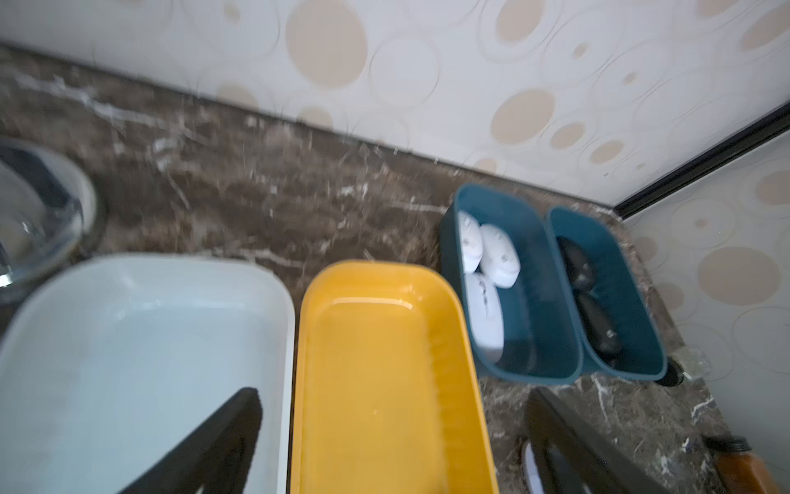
distance gripper fingertips→the white mouse located at (500,266)? Answer: approximately 13.2 in
How should I move — left/right, up/down — so the gripper aims at the yellow box located at (391,420)? Answer: left: 0.0 in / down: 7.4 in
Give the along-axis distance from the fingertip plane to the teal bin located at (541,352). Answer: approximately 8.2 in
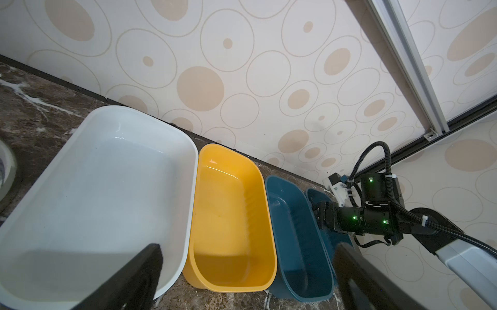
distance gripper fingertips→the white tub located at (107,201)? Answer: approximately 10.1 in
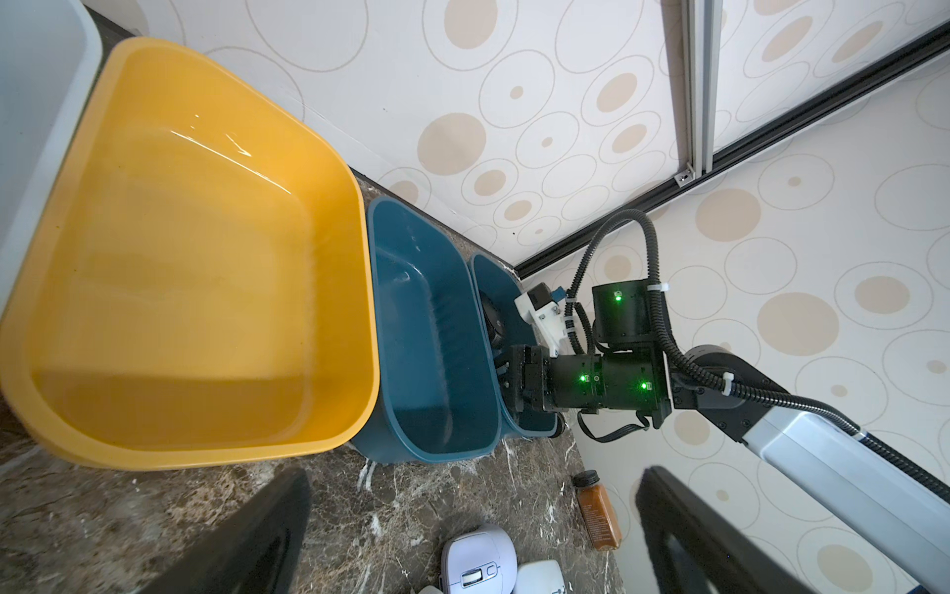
distance gripper fingertips→the yellow box located at (189,324)? Answer: approximately 8.5 in
